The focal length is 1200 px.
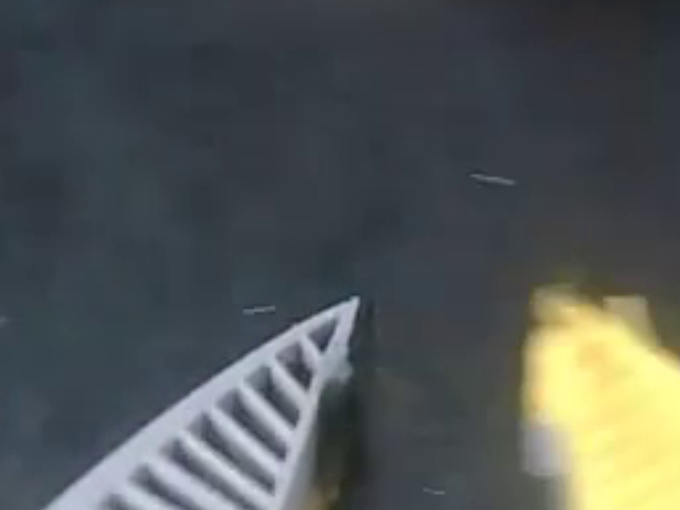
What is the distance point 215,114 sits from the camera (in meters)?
0.229

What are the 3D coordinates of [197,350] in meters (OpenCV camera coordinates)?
(-0.027, 0.018, 0.237)

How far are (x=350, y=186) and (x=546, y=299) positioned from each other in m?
0.042

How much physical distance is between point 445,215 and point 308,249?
0.027 meters

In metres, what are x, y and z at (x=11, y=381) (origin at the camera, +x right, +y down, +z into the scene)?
(-0.062, 0.024, 0.246)

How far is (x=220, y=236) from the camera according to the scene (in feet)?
0.763

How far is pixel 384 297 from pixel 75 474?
0.070 metres

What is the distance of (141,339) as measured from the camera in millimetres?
239

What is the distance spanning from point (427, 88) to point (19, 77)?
78 millimetres

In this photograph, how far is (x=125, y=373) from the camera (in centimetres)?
24.1

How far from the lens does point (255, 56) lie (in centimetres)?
22.6

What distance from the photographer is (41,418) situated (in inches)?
9.67

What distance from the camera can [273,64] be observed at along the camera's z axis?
0.739 feet

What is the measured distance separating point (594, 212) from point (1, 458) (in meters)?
0.124

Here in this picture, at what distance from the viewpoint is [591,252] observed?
8.59 inches

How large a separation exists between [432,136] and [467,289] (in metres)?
0.029

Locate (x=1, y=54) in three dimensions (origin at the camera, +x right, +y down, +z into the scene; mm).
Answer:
(-64, -38, 236)

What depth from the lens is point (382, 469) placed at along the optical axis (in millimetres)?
233
